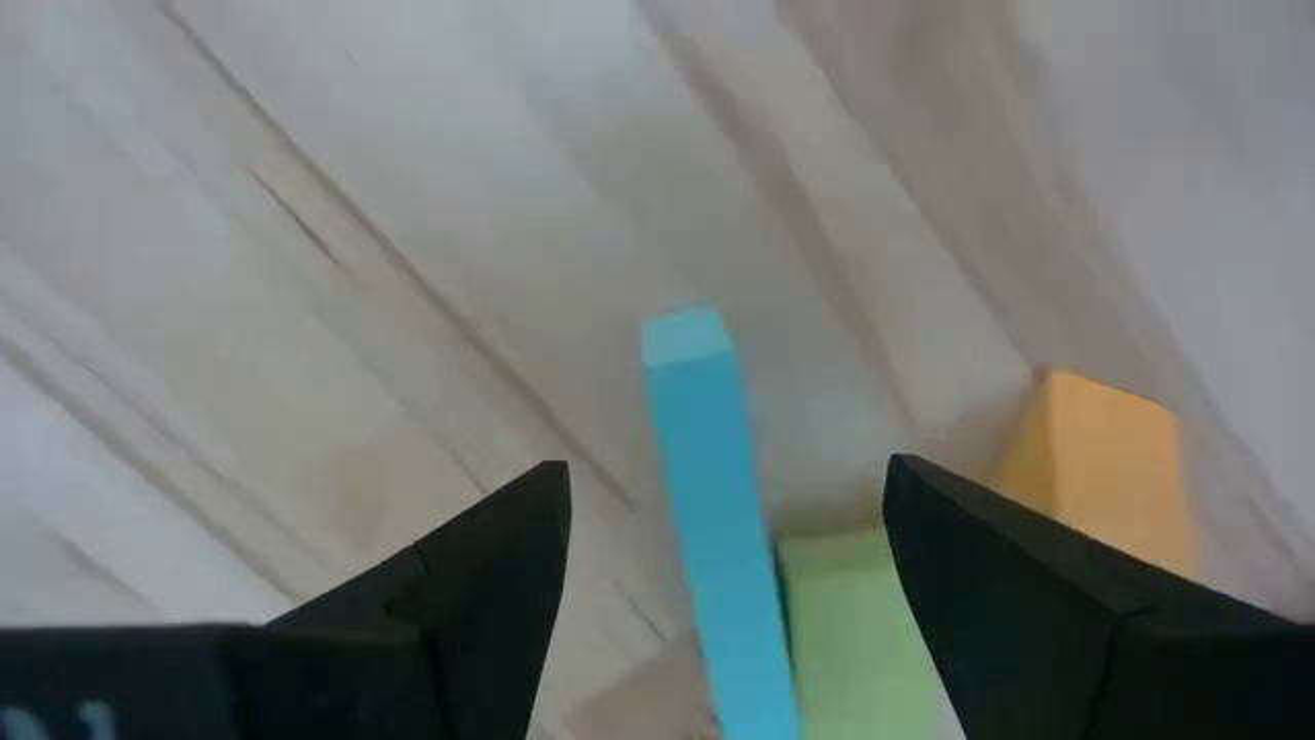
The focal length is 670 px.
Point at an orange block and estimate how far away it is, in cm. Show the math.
Position in the image: (1090, 469)
Edges: (1021, 421), (1184, 499)
Apparent span = √((1184 − 1021)² + (499 − 421)²) = 181 px
Physical span ≈ 3.7 cm
Distance from the camera = focal length × physical span / apparent span = 670 × 3.7 / 181 = 13.7 cm
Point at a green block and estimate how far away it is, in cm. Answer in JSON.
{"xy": [866, 671], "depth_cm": 14.9}
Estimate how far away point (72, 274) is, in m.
0.12
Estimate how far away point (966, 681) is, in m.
0.08
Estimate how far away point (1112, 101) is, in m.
0.12
